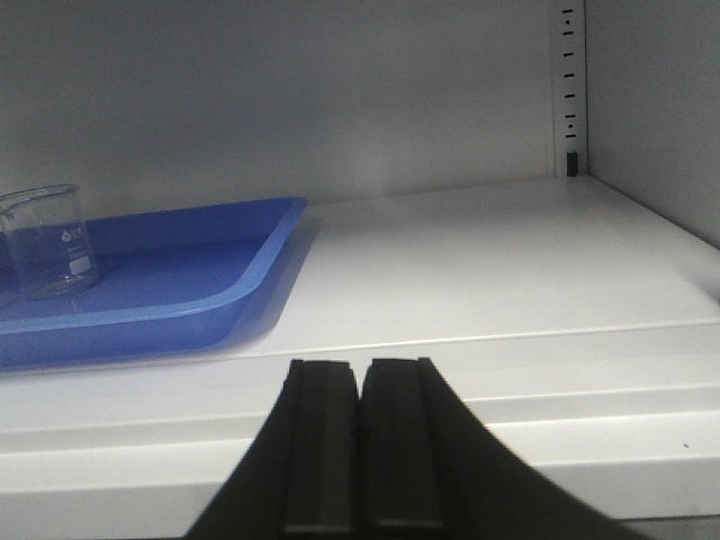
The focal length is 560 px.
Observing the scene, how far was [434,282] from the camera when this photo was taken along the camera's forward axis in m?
0.343

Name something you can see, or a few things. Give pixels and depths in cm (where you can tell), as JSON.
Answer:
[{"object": "beaker", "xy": [44, 243]}, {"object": "perforated peg strip", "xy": [572, 84], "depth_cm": 56.1}]

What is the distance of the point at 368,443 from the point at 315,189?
54.3cm

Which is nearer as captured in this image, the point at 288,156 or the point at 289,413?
the point at 289,413

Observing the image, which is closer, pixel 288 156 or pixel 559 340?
pixel 559 340

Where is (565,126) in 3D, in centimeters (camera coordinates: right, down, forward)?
(20.9, -12.9, 57.3)

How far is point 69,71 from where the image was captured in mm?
600

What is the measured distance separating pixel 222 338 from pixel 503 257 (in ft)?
0.625

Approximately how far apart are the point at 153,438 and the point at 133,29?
49.6 centimetres

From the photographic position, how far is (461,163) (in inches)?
23.46

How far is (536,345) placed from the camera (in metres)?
0.253

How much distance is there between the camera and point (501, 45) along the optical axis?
22.01 inches

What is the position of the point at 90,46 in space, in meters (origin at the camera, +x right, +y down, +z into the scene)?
(-0.285, -0.218, 0.591)

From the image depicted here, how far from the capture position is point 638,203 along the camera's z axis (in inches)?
17.88

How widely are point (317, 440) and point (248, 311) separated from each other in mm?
258

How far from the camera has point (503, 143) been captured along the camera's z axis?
58.6 cm

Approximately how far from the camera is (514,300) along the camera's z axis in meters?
0.302

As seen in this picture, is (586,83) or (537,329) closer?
(537,329)
